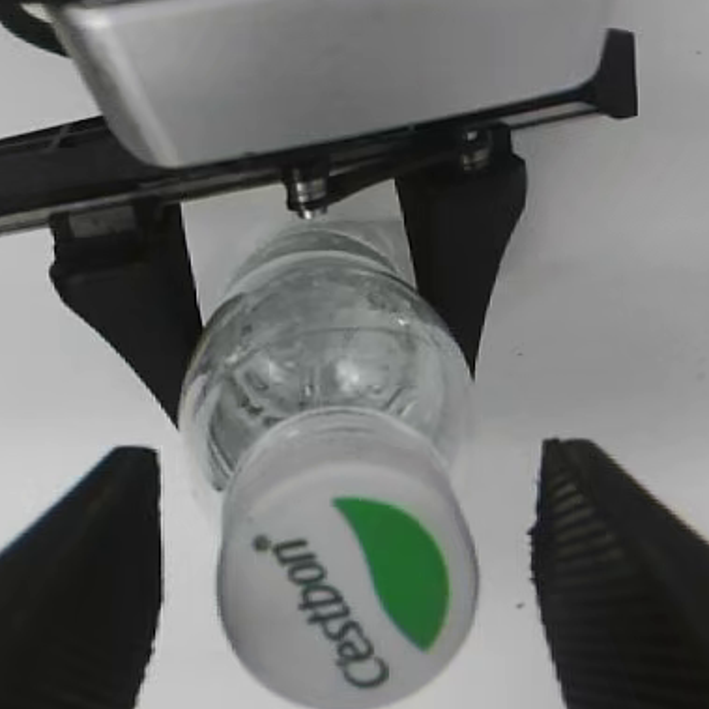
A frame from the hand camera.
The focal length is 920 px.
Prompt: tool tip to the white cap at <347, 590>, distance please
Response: ~0.7 inches.

